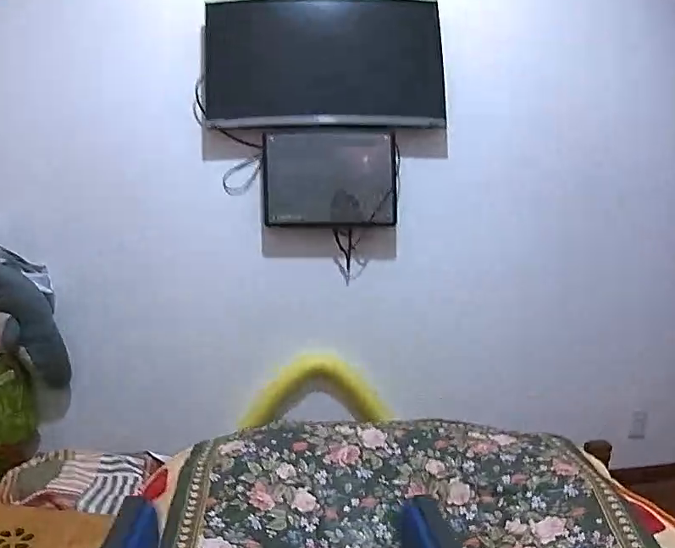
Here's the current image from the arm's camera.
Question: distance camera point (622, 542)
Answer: ~1.9 feet

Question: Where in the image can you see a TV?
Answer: (322, 63)

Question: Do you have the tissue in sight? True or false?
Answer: False

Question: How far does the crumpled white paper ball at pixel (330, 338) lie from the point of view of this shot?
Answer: The camera can't see the crumpled white paper ball from here.

